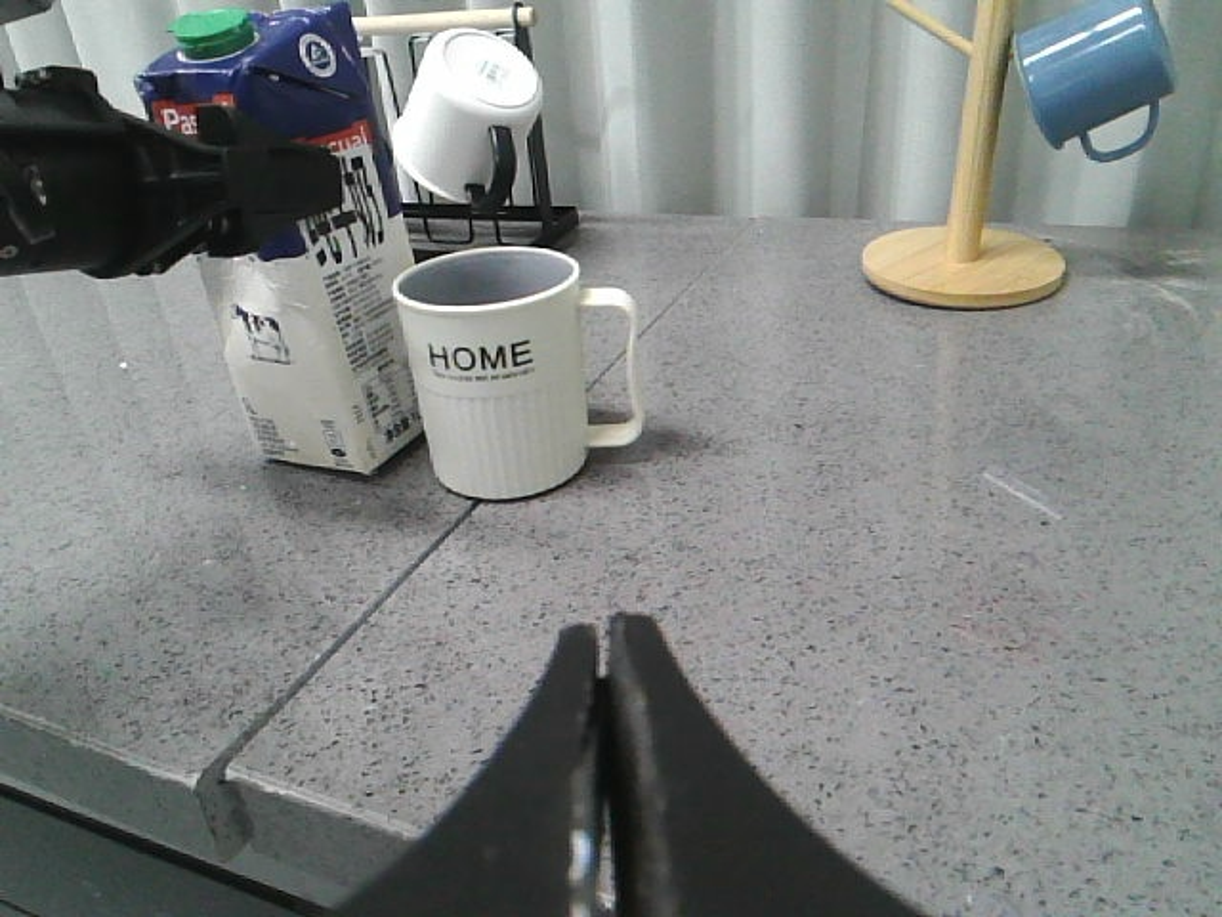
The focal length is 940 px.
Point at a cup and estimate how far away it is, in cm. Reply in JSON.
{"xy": [489, 314], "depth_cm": 38.4}
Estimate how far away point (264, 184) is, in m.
0.350
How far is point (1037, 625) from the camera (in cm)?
33.6
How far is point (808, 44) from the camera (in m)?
0.729
